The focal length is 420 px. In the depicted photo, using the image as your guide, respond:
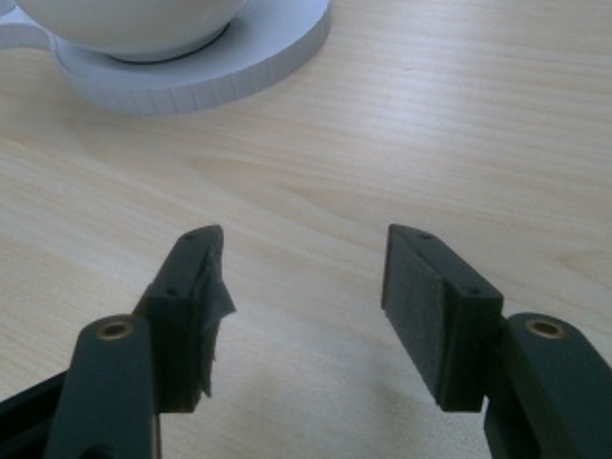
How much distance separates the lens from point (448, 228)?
0.505 feet

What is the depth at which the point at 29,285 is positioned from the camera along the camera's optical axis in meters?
0.146

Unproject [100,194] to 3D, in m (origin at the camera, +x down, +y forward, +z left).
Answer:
(-0.015, 0.173, 0.090)

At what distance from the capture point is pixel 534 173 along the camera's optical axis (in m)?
0.167

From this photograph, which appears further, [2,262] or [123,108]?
[123,108]

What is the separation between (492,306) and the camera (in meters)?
0.073

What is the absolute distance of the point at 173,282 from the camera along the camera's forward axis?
0.073 m

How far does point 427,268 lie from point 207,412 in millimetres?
77

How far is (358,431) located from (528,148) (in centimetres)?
13.1

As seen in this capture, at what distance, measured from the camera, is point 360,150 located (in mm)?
180

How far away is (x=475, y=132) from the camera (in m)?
0.183

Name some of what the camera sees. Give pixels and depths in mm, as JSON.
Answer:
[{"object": "bowl", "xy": [132, 23], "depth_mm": 173}]

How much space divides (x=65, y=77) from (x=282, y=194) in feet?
0.488

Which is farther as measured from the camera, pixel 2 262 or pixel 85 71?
pixel 85 71

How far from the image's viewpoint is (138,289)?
144 mm

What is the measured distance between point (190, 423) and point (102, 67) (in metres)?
0.184

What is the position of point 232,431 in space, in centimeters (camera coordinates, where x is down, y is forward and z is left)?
(5.7, 11.5, 2.1)
